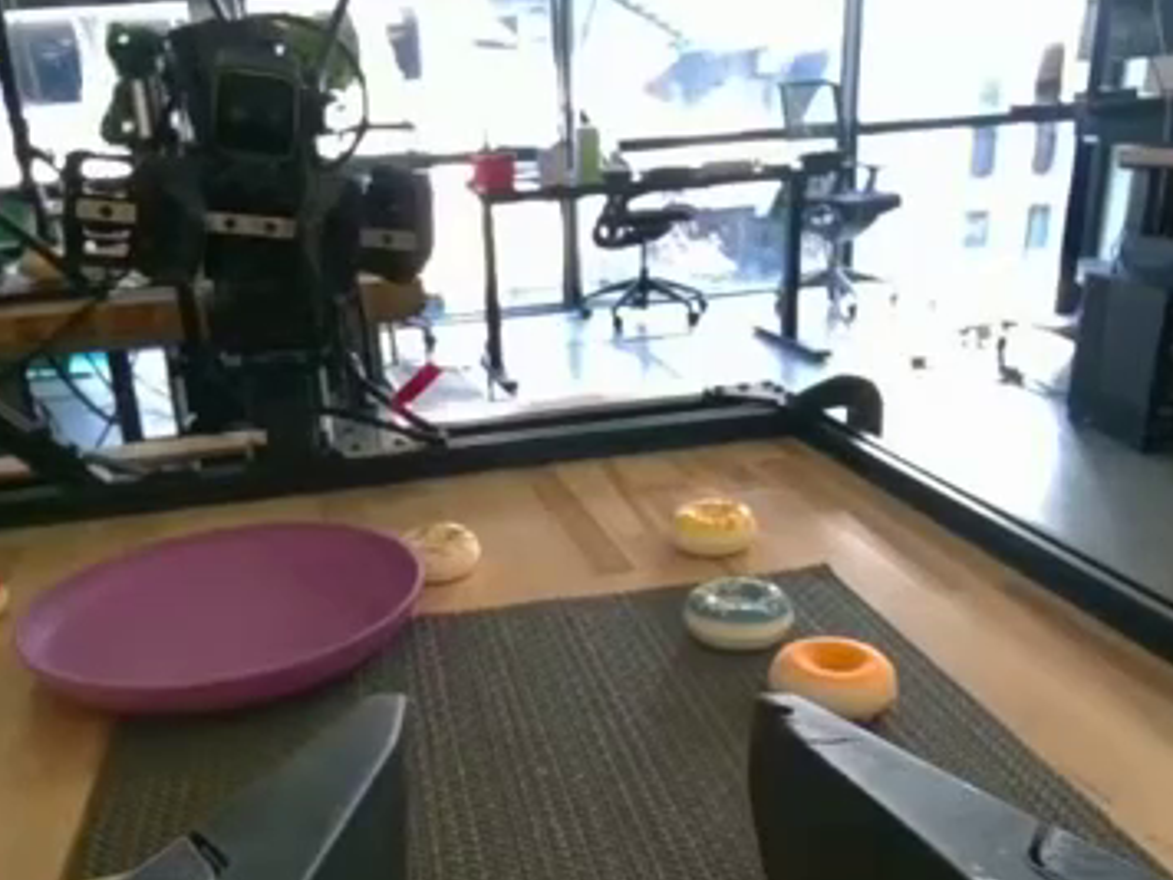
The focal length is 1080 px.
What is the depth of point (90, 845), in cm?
38.0
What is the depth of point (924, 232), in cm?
426.3
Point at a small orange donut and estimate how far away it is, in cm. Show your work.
Pixel: (838, 674)
Edge pixels: (779, 655), (894, 693)
Apparent size = sqrt((894 - 779)^2 + (693 - 655)^2) = 121 px
Actual size ≈ 4.6 cm
Depth = focal length * actual size / apparent size = 1080 * 4.6 / 121 = 41.1 cm
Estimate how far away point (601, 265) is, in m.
4.262
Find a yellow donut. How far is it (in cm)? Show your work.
Pixel: (713, 522)
Edge pixels: (673, 527), (756, 527)
Apparent size = 756 - 673 = 83 px
Actual size ≈ 4.5 cm
Depth = focal length * actual size / apparent size = 1080 * 4.5 / 83 = 58.6 cm
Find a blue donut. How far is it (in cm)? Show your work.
Pixel: (743, 614)
Edge pixels: (683, 613), (792, 613)
Apparent size = 792 - 683 = 109 px
Actual size ≈ 4.9 cm
Depth = focal length * actual size / apparent size = 1080 * 4.9 / 109 = 48.6 cm
